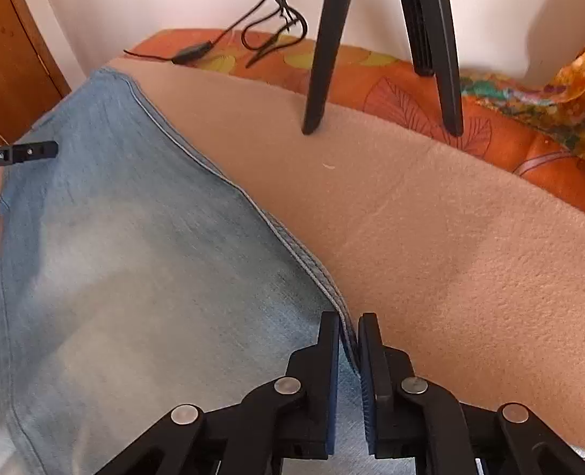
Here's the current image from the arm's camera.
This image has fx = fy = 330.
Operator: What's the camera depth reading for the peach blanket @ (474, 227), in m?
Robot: roughly 0.152 m
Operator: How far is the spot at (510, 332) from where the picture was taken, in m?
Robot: roughly 0.121 m
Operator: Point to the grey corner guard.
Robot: can't see any grey corner guard
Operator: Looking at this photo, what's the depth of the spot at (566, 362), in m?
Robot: roughly 0.105 m
